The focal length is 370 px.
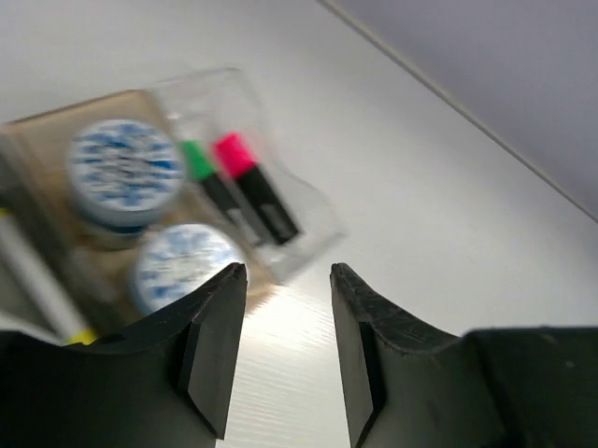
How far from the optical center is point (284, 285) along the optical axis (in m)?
0.32

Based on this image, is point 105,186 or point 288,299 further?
point 288,299

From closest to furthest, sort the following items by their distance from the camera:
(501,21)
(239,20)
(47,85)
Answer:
(47,85), (239,20), (501,21)

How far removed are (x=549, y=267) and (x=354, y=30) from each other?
0.47 meters

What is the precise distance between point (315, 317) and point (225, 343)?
8.65 inches

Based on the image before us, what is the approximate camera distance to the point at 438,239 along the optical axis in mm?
446

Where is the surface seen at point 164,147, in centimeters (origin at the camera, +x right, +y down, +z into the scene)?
(-8.2, -4.9, 22.0)

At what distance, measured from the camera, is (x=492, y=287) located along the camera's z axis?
474 millimetres

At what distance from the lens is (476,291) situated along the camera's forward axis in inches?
17.88

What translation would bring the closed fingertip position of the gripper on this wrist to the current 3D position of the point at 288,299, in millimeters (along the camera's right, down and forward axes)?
(-6, 44, 165)

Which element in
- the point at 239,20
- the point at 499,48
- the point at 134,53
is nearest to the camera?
the point at 134,53

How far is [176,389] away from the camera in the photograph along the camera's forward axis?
68mm

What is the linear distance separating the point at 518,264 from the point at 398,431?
551mm

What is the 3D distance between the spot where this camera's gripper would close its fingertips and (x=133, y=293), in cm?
10.2

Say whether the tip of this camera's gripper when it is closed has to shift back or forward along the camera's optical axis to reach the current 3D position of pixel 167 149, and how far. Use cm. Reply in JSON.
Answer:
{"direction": "forward", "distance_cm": 7.1}

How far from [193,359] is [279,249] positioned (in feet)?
0.81

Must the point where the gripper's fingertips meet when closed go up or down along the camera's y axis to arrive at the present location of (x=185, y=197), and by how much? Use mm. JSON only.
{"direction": "up", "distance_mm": 38}

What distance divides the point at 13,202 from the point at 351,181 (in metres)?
0.29

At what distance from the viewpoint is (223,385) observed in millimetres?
108

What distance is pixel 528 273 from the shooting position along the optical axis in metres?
0.53

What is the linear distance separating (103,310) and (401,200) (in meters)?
0.33

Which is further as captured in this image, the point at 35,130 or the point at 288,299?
the point at 288,299

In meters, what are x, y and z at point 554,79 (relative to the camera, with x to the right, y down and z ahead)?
(0.369, -0.218, 0.527)

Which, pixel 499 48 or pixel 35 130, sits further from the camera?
pixel 499 48

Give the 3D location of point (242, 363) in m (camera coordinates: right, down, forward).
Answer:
(-0.045, 0.102, 0.278)

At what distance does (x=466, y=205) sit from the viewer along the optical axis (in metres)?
0.50

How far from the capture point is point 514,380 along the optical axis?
31mm
